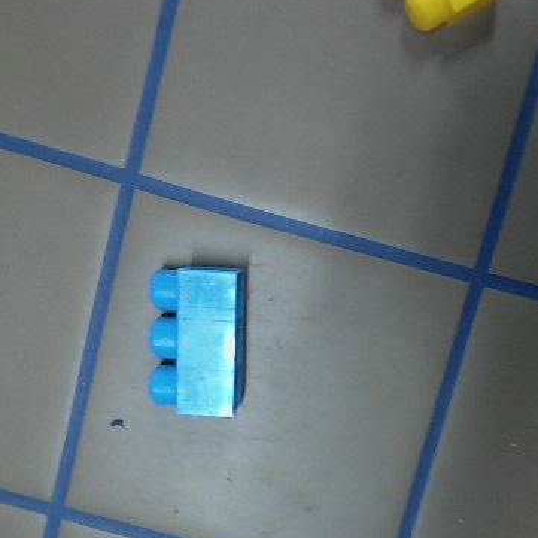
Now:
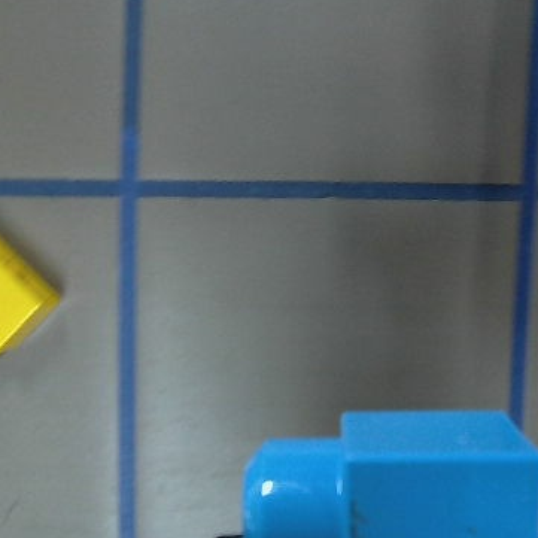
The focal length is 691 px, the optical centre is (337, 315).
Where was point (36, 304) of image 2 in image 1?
out of view
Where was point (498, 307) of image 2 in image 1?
out of view
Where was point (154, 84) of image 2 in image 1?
out of view
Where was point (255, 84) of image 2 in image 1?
out of view
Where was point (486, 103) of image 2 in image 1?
out of view
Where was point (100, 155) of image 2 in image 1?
out of view
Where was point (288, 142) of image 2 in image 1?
out of view
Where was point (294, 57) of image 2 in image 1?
out of view
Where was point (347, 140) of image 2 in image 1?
out of view
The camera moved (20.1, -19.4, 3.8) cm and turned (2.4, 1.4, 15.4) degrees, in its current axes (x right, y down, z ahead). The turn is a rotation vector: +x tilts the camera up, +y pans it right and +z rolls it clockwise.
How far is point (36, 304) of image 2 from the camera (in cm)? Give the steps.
Match in image 1: out of view, so can't triangulate
Depth ≈ 38.1 cm
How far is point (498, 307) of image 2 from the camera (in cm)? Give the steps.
Match in image 1: out of view, so can't triangulate
Depth ≈ 43.0 cm
